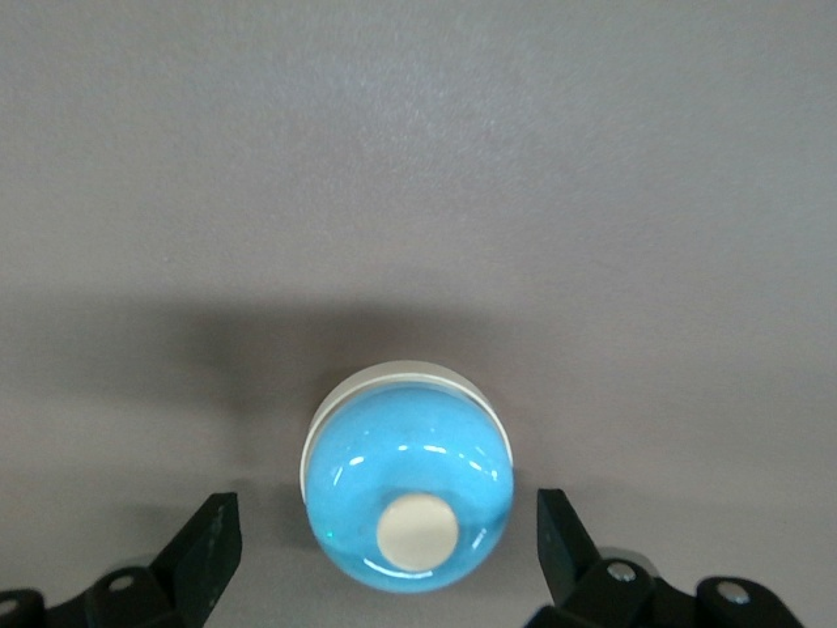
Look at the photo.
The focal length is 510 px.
You point straight at the bell at 408,495 after moving 0.3 inches to the right and 0.9 inches up.
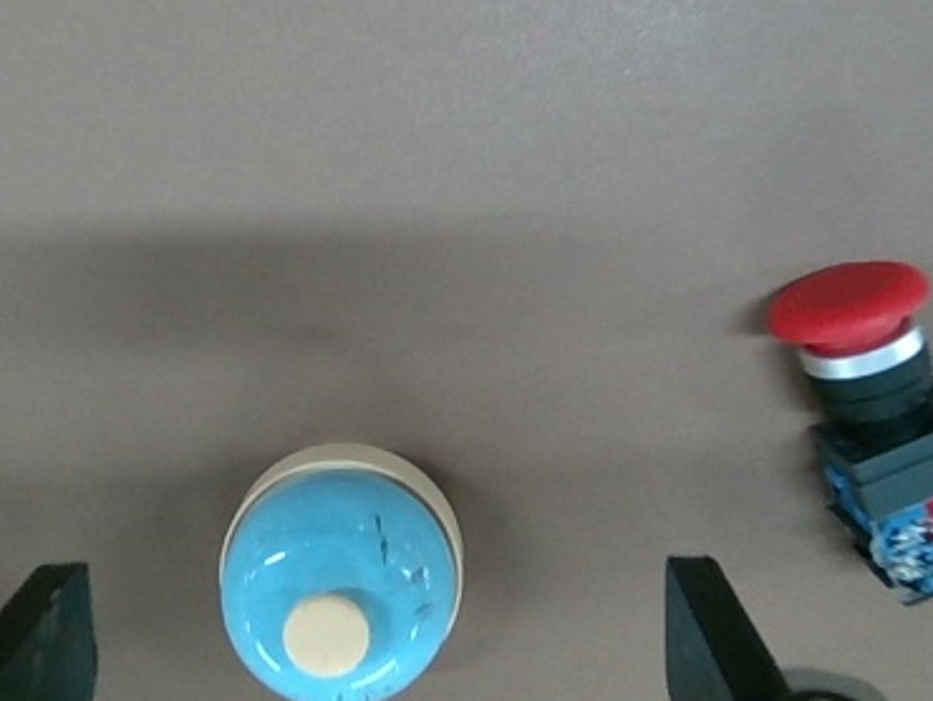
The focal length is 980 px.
You point straight at the blue bell at 344,578 after moving 0.4 inches to the left and 1.2 inches down.
